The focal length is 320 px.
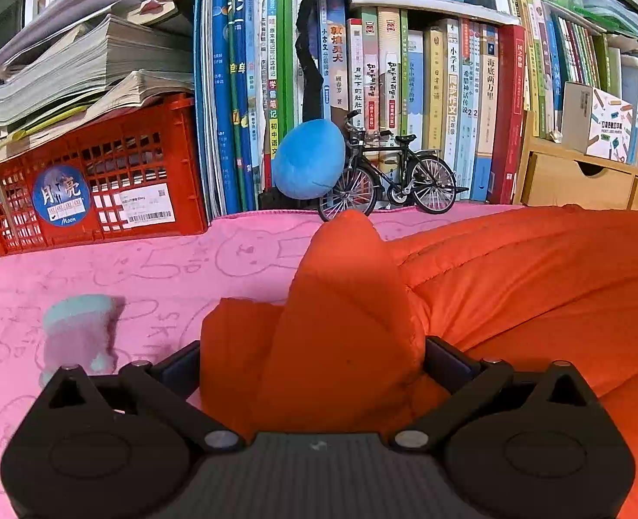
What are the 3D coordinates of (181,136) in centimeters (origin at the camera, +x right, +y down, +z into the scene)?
(-12.4, -11.2, 25.9)

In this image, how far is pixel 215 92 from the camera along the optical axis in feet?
0.85

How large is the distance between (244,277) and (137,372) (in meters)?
0.16

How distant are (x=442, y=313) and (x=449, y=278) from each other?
1.8cm

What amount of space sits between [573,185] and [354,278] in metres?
0.38

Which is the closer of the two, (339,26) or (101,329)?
(101,329)

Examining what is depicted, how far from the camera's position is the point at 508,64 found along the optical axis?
265 mm

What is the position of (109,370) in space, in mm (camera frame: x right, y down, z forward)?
(-124, 65, 155)

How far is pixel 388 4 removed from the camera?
245 millimetres

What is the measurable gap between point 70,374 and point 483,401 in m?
0.12

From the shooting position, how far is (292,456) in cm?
5.3

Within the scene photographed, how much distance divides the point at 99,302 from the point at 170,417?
171 millimetres

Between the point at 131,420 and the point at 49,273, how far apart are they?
31.2cm

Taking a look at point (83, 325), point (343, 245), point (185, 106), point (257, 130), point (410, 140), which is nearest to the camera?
point (343, 245)

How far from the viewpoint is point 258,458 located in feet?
0.17

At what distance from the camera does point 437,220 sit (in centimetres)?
31.8

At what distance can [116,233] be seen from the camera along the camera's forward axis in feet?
1.01

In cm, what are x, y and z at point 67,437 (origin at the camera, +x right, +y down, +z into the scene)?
(-5.4, 3.8, 4.5)

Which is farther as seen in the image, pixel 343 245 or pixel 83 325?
pixel 83 325

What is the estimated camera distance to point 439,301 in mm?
143

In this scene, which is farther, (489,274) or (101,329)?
(101,329)

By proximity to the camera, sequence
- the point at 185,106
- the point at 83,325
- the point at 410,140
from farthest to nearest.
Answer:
the point at 410,140, the point at 185,106, the point at 83,325

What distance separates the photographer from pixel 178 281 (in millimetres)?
238
